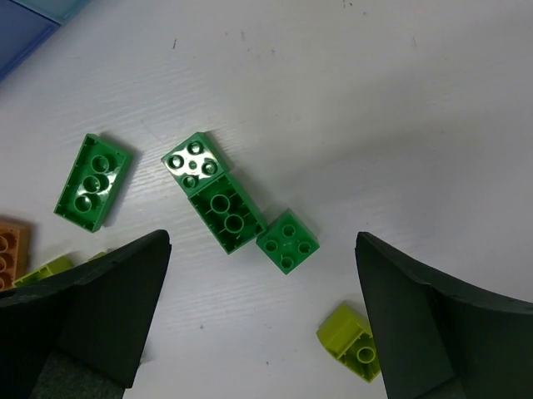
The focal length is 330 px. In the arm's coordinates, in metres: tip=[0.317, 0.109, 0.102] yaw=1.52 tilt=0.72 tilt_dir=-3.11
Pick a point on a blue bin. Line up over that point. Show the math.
Blue bin: at (25, 29)
Going straight down, the gripper lands at: (275, 204)
Error right in the picture ≈ -0.158 m
Error up in the picture ≈ 0.116 m
Picture right, in the arm's axes = (cos(yaw), sin(yaw)) = (cos(1.52), sin(1.52)) = (0.051, 0.999)
Picture up, in the arm's axes = (-sin(yaw), cos(yaw)) = (-0.999, 0.051)
Move = error right · picture right + error up · picture up = -0.158 · (0.051, 0.999) + 0.116 · (-0.999, 0.051) = (-0.124, -0.152) m
New position = tip + move = (0.317, 0.109) + (-0.124, -0.152) = (0.193, -0.043) m
Length of the move = √((-0.124)² + (-0.152)²) = 0.196 m
Already lined up (within 0.02 m)? 0.196 ≥ 0.02, so no
